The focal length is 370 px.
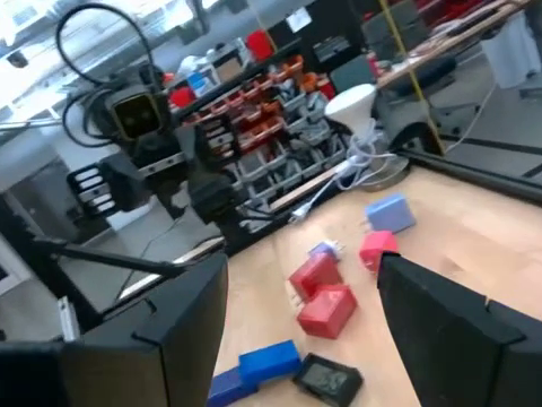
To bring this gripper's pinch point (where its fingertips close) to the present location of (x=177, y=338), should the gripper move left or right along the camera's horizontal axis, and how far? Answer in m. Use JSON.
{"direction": "left", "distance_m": 0.026}

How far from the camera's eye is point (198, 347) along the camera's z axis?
0.248ft

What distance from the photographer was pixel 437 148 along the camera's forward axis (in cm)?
73.4

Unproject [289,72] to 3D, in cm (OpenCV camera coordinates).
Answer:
(11.1, -79.0, 221.4)

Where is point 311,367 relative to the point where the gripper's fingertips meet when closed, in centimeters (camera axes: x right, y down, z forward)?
(3.0, 14.0, 24.3)

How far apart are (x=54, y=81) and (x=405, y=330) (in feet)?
18.092

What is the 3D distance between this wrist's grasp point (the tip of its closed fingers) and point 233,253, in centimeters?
66.0

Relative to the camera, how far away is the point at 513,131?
8.193 ft

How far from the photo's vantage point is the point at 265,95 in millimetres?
2286

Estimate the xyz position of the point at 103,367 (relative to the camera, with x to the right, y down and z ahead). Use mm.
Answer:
(-19, 19, 41)

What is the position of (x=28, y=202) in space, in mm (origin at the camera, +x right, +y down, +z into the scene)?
(-3246, -8, 4801)

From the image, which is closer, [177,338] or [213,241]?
[177,338]

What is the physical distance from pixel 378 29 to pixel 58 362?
10.380ft

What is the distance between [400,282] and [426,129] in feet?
2.387

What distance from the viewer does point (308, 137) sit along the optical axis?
2.376 metres

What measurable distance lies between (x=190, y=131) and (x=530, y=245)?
0.360 m

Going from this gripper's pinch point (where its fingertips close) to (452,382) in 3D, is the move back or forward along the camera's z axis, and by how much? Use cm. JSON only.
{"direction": "back", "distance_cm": 3.9}

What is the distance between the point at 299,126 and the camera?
233.2cm

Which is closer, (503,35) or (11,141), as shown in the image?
(503,35)

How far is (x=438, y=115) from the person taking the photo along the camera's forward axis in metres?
3.323

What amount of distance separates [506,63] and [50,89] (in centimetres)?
504.6

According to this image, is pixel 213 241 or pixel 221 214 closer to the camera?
pixel 221 214

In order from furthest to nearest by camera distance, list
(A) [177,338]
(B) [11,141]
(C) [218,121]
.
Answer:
(B) [11,141] → (C) [218,121] → (A) [177,338]

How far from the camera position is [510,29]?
297.7 centimetres

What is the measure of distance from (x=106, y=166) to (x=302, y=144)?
212.5 centimetres

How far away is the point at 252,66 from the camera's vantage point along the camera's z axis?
219.8 cm

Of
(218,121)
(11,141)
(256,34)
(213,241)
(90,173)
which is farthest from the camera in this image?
(11,141)
